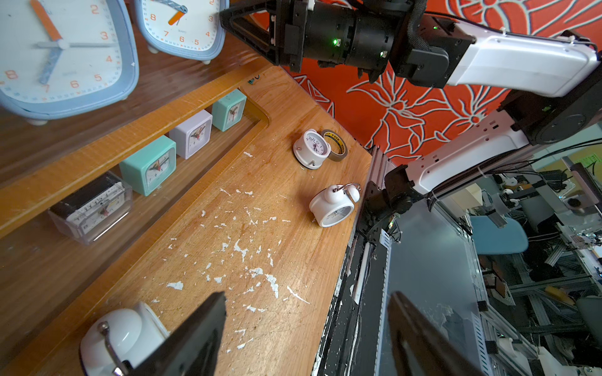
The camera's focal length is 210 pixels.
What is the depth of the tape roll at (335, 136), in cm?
65.5
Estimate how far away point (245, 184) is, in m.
0.409
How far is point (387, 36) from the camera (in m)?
0.238
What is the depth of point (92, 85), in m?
0.170
